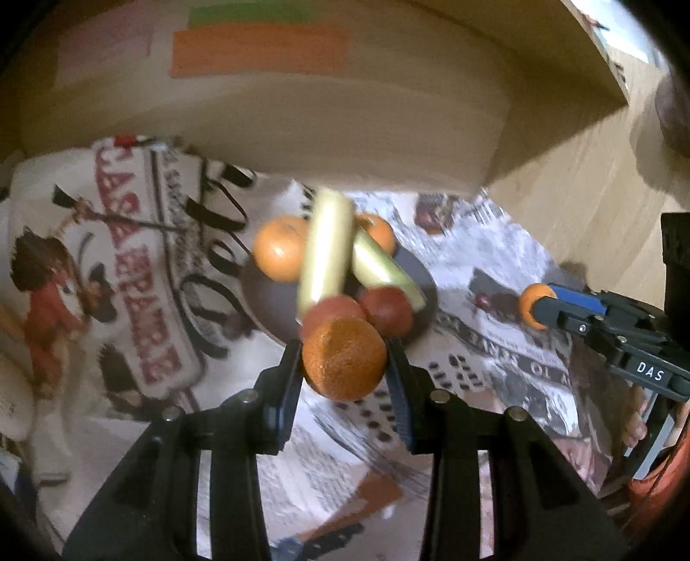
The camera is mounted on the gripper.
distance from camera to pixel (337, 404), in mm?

183 mm

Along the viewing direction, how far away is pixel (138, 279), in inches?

7.6 in

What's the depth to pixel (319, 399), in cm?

18.4 cm

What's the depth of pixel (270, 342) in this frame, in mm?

211 mm

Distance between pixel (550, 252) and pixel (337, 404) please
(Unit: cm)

39.7 cm

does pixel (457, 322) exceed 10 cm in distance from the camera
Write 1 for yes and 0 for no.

1

